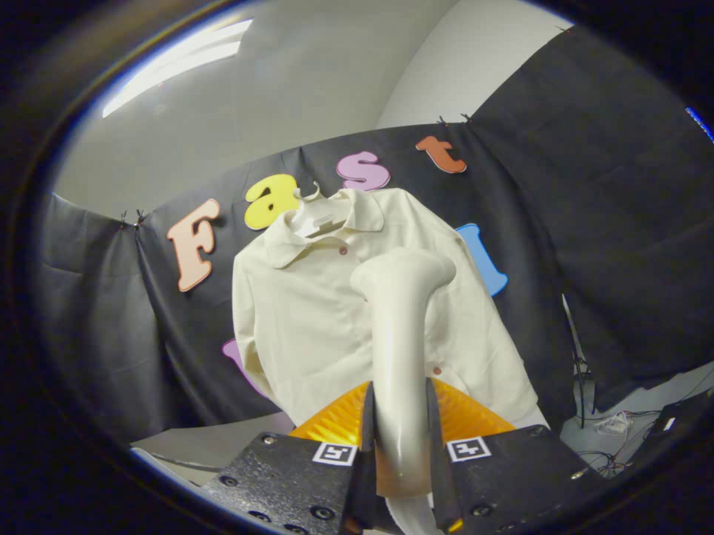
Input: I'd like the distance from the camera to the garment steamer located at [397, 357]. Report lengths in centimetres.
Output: 12.8 centimeters
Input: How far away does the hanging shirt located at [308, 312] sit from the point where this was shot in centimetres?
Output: 37.6 centimeters
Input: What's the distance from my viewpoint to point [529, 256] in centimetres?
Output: 72.9 centimeters
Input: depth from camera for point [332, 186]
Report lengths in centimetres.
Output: 87.9 centimeters
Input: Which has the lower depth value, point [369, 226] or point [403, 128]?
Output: point [369, 226]
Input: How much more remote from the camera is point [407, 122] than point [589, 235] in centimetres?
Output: 125.1 centimeters
